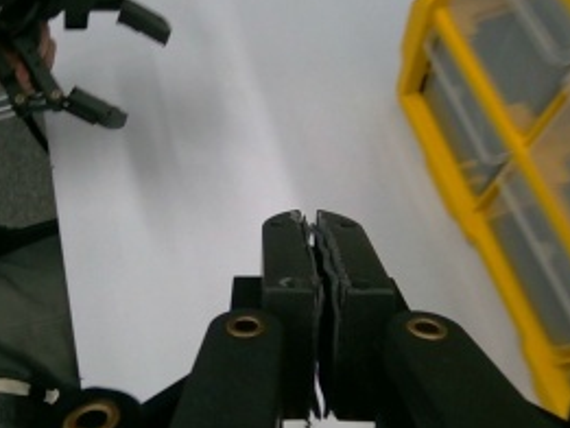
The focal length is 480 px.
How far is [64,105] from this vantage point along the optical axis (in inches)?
12.52

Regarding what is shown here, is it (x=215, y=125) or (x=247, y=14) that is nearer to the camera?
(x=215, y=125)

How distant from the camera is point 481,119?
0.32m

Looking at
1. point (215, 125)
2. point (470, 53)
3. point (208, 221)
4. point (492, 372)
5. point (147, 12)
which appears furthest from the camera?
point (215, 125)

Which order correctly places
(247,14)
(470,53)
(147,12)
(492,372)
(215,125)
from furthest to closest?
(247,14)
(215,125)
(147,12)
(470,53)
(492,372)

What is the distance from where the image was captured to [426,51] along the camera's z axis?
0.36m

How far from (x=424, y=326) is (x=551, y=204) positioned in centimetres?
24.8

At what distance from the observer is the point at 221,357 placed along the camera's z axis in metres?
0.06

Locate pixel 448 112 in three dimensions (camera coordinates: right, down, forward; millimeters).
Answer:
(129, -80, 381)

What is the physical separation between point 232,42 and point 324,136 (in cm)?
15.2

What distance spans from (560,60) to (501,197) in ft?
0.43

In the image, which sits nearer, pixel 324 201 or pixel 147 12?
pixel 147 12

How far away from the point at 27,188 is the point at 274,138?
976 millimetres

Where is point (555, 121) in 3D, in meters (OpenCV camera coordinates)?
(0.144, -0.050, 0.260)

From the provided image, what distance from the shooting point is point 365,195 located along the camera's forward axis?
0.42 metres

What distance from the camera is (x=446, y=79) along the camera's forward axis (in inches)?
13.65

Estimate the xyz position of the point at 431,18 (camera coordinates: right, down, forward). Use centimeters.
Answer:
(10.5, -14.2, 34.9)

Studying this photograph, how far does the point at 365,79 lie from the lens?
47.0 cm

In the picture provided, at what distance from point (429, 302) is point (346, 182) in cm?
12.3

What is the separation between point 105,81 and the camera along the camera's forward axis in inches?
19.05

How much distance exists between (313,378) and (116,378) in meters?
0.33

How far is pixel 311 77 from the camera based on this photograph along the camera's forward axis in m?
0.47

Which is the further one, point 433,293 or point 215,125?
point 215,125
